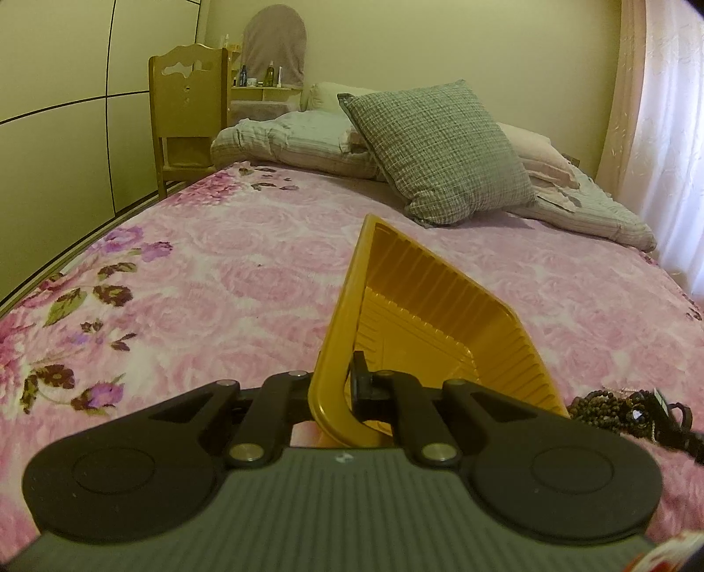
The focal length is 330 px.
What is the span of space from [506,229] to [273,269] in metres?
0.602

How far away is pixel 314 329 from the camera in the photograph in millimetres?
340

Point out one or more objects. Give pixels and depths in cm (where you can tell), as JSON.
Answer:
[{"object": "wooden chair", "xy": [189, 110], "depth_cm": 109.1}, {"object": "yellow ribbed plastic tray", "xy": [440, 304], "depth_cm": 35.2}, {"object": "grey checked cushion", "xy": [436, 150], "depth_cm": 67.4}, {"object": "light curtain", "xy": [669, 132]}]

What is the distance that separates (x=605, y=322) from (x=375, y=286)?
1.487ft

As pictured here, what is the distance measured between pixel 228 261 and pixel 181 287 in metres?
0.085

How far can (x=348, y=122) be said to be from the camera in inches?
47.36

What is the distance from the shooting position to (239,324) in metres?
0.329

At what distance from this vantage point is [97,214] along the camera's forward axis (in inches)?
49.68

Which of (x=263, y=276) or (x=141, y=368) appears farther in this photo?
(x=263, y=276)

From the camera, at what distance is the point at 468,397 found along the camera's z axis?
0.083 meters

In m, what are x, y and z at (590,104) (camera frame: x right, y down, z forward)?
(1.717, -1.211, 1.555)

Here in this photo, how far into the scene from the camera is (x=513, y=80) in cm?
161.4

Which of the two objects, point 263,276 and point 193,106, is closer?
point 263,276

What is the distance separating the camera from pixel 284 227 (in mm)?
554

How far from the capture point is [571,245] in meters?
0.760

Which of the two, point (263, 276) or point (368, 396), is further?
point (263, 276)

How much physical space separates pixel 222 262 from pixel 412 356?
11.15 inches

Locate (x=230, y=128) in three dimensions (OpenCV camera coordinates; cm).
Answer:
(-35.1, -46.6, 90.1)
